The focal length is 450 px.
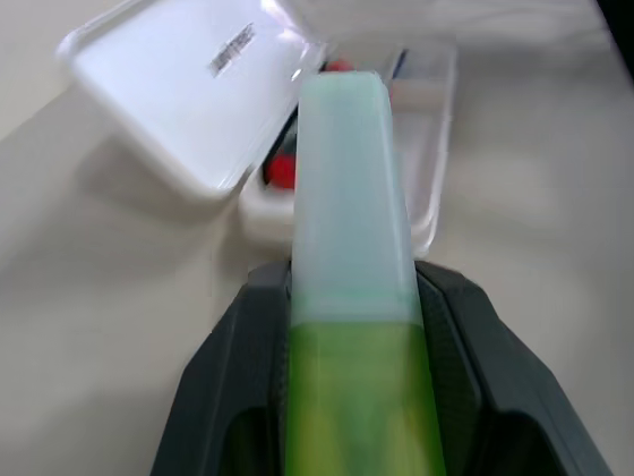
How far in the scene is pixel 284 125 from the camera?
0.25m

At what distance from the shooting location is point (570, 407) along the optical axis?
5.9 cm

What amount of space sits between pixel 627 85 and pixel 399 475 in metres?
0.33

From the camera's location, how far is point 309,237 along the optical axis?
0.301 feet

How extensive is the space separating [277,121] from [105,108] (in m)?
0.10

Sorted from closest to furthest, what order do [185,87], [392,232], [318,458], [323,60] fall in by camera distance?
[318,458] < [392,232] < [185,87] < [323,60]

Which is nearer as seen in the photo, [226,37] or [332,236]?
[332,236]

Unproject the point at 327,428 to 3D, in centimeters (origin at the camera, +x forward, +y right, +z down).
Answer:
(6.9, 0.2, 3.0)

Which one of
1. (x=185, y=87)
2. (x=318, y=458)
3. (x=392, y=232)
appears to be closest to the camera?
(x=318, y=458)

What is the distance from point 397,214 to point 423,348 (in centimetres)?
2.9

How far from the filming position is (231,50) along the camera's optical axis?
23.1 cm

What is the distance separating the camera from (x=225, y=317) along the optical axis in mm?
74

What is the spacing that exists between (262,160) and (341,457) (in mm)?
176

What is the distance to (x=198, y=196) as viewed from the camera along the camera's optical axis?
7.57 inches

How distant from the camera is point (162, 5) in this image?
0.20 m

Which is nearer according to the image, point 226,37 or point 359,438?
point 359,438

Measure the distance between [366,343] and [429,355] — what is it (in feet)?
0.04

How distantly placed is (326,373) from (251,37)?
0.726 feet

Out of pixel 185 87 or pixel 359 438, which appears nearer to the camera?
pixel 359 438

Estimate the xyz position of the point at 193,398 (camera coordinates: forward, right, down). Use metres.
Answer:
(0.060, -0.017, 0.022)

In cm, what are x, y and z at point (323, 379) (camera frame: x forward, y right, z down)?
(7.4, 0.1, 2.3)

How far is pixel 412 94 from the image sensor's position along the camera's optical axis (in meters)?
0.29

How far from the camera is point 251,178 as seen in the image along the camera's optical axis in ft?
0.70
